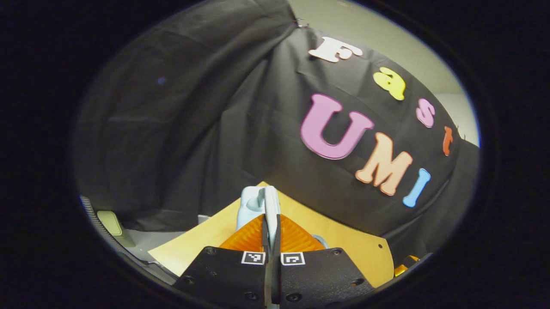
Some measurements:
the spot at pixel (x=247, y=154) distance to camera: 79.5 cm.
camera-to-spot at pixel (x=185, y=77) distance: 37.1 cm.
Distance (the spot at pixel (x=264, y=104), the spot at pixel (x=302, y=146)): 32.5 cm.
distance from camera to the spot at pixel (x=170, y=134): 48.3 cm.
estimated depth of the spot at pixel (x=264, y=104): 69.6 cm.
